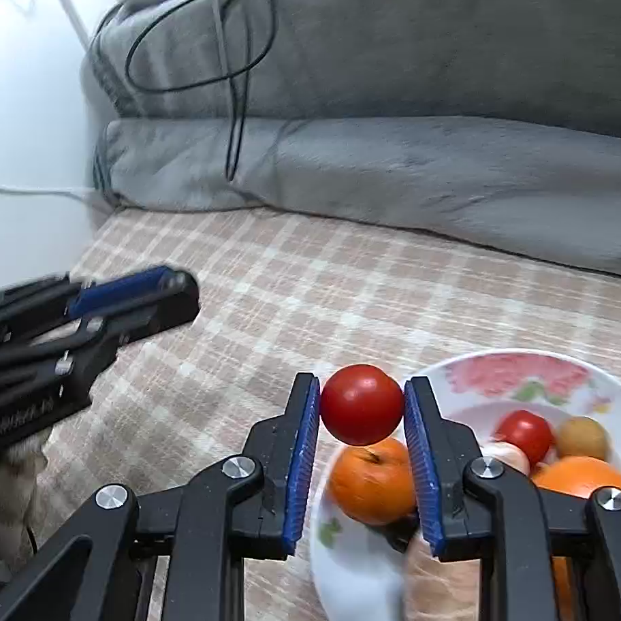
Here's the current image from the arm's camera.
Does a 10 millimetres opening suffice to grasp the red tomato seen at 361,404 across its width?
No
Depth to the red tomato seen at 361,404, please. Reply in plain English.
Looks like 120 millimetres.
